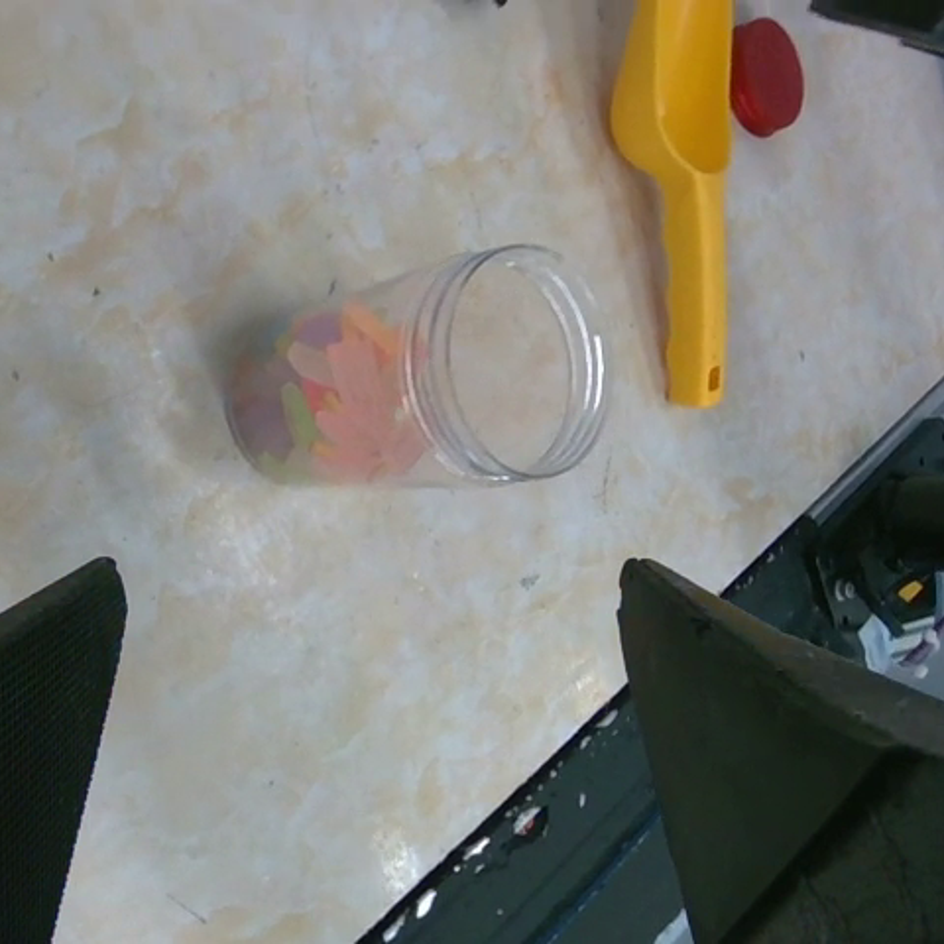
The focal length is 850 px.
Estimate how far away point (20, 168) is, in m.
0.263
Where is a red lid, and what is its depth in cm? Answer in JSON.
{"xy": [766, 77], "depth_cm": 47.9}
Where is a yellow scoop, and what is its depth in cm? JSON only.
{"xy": [673, 73], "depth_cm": 38.6}
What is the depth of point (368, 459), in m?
0.254
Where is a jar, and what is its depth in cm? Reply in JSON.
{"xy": [423, 382], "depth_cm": 21.3}
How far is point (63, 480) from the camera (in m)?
0.269
